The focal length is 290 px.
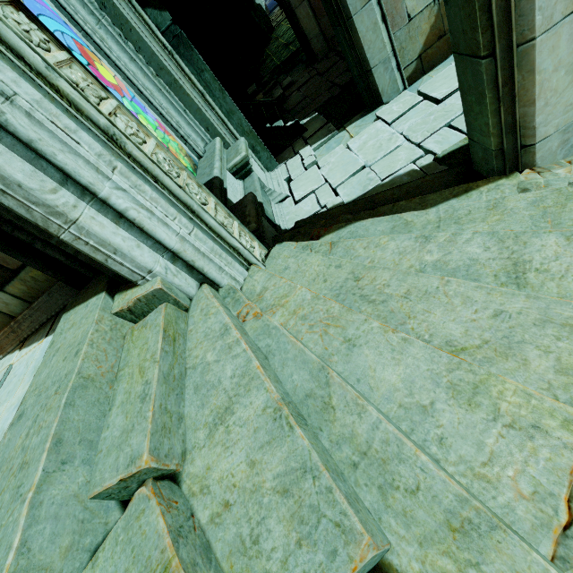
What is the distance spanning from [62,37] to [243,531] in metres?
6.37

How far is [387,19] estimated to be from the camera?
516 centimetres

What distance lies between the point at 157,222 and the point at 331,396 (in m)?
2.06

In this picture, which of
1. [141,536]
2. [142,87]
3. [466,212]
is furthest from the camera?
[142,87]

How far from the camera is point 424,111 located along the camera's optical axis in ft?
16.6

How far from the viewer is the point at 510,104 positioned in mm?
2520

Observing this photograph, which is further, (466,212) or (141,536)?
(466,212)

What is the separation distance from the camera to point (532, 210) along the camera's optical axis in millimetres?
2383

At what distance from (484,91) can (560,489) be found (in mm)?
2962

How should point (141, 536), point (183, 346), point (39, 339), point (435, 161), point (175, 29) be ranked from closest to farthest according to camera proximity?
point (141, 536), point (183, 346), point (39, 339), point (435, 161), point (175, 29)

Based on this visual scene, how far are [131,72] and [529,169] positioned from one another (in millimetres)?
5792

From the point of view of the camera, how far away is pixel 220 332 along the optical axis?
7.46ft

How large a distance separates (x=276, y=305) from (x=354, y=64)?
5.69 metres

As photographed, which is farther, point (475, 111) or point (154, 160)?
point (475, 111)

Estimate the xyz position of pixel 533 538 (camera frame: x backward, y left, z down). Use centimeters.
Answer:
(-115, -99, 102)

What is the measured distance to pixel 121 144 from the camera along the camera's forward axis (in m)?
2.30

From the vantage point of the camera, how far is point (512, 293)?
183 cm

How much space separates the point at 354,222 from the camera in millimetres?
3561

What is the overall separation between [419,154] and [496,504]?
4616 millimetres

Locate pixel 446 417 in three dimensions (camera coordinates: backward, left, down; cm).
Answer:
(-153, -85, 70)

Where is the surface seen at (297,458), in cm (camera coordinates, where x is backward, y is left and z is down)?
(-140, -5, 84)

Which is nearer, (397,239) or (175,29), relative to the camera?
(397,239)

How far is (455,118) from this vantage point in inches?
178
